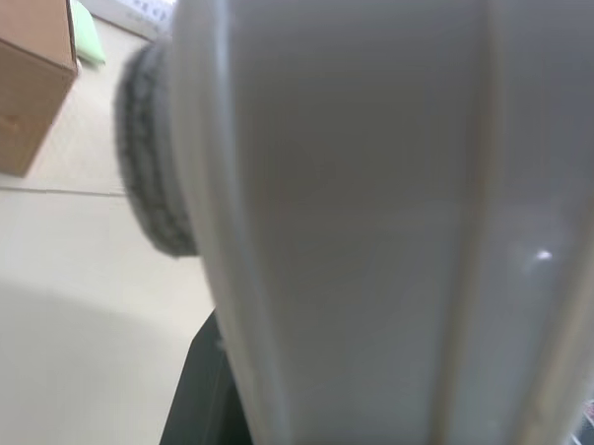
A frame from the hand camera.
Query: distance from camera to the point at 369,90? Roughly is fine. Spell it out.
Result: five centimetres
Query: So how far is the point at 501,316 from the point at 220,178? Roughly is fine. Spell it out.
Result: four centimetres
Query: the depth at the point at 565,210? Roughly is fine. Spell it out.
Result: five centimetres
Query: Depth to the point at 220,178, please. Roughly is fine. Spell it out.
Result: five centimetres
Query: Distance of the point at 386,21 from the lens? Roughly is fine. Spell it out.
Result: five centimetres
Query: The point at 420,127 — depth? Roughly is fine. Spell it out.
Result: five centimetres
